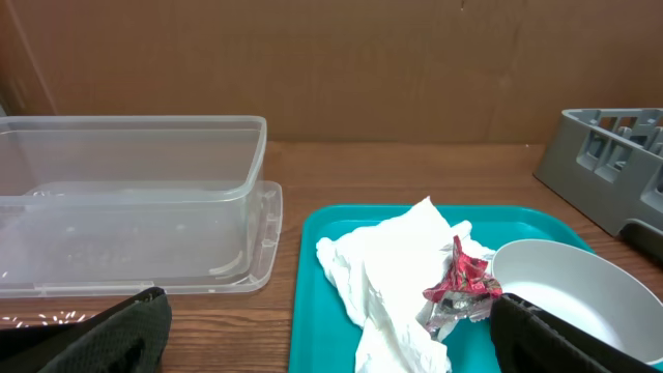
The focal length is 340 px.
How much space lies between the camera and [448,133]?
0.616 meters

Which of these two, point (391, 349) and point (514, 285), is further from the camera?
point (514, 285)

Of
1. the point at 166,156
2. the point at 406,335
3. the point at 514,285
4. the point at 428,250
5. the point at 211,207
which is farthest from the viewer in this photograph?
the point at 166,156

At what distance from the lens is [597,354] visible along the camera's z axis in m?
0.062

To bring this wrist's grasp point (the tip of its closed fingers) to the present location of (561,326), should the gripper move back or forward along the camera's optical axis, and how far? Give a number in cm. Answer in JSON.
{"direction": "back", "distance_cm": 2.4}

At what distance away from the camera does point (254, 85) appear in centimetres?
56.0

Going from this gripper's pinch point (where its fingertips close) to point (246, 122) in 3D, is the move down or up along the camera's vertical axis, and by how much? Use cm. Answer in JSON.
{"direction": "up", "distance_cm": 10.6}

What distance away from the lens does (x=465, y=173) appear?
0.519 m

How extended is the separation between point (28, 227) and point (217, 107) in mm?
363

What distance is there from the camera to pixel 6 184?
1.246ft

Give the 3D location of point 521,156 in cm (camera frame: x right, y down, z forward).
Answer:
(32.6, -5.3, 57.9)

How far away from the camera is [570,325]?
2.85 inches

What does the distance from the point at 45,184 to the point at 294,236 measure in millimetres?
334

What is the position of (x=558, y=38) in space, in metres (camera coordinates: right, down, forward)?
(0.364, -0.241, 0.538)

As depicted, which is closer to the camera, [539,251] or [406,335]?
[406,335]

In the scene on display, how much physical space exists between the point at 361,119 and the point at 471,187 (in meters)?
0.223

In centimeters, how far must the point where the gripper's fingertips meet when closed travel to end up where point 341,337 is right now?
19.2

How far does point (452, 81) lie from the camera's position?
0.567m

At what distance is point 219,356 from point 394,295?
14.1 cm

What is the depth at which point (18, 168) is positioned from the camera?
394 mm

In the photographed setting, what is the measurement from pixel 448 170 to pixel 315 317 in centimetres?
34.2

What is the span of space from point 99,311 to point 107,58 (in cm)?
43.3

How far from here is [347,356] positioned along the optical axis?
9.93 inches

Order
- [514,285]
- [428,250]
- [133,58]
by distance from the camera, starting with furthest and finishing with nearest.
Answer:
[133,58]
[428,250]
[514,285]

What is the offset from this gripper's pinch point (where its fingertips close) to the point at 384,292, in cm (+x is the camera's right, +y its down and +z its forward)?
(4.1, 4.9, 16.9)

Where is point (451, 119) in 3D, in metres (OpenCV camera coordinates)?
(0.211, -0.122, 0.603)

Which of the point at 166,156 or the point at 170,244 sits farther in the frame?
the point at 166,156
